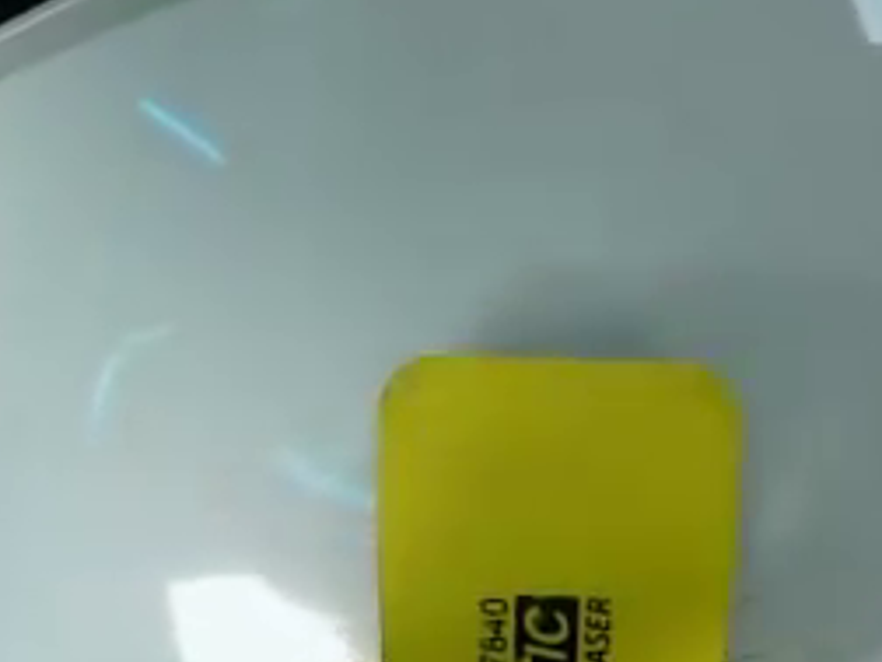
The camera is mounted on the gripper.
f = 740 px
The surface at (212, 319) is zero centimetres above the table.
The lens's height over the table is twelve centimetres.
